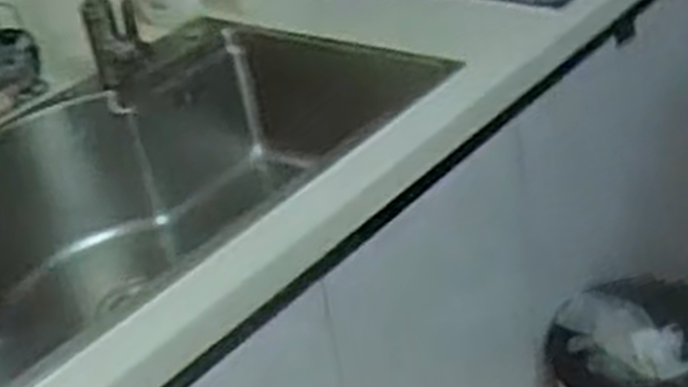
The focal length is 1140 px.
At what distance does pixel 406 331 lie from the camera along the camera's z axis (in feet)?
4.889

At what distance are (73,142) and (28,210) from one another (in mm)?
113

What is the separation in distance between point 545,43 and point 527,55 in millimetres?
63

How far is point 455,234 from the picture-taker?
1.542 m

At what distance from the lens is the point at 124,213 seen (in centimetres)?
157.6

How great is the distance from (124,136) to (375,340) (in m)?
0.446

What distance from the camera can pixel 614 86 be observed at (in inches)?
65.92

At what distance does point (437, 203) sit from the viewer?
4.953 ft

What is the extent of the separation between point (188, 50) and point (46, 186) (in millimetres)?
287

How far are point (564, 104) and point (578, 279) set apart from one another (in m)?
0.260

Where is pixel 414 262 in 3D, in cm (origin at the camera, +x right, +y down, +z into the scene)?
(9.2, 9.0, 148.9)

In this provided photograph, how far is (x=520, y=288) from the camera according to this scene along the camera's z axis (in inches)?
63.88

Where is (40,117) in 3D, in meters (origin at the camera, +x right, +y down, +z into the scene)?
(-0.378, -0.094, 1.472)

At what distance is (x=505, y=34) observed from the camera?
5.198 feet

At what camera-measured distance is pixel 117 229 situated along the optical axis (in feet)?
5.128

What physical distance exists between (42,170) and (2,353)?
235mm

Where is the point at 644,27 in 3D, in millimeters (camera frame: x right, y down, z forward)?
(454, -251, 1704)

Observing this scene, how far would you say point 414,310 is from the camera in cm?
149.7
